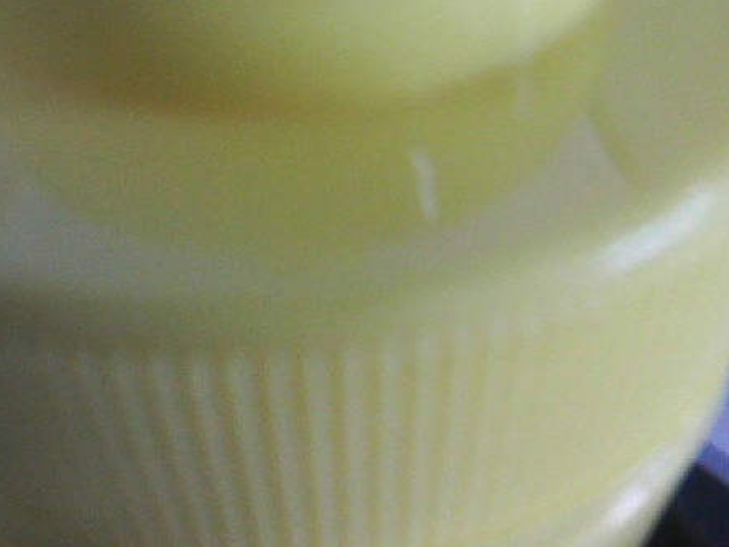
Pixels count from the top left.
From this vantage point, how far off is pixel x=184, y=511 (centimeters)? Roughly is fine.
Maybe 7 centimeters.
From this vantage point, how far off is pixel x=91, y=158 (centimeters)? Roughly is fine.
Maybe 12 centimeters.
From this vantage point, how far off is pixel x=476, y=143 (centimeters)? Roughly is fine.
Maybe 14 centimeters.
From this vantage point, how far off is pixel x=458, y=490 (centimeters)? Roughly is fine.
Maybe 8 centimeters.
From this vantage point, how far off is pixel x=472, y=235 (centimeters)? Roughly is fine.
Maybe 11 centimeters.
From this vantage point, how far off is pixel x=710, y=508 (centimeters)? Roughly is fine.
Maybe 8 centimeters.
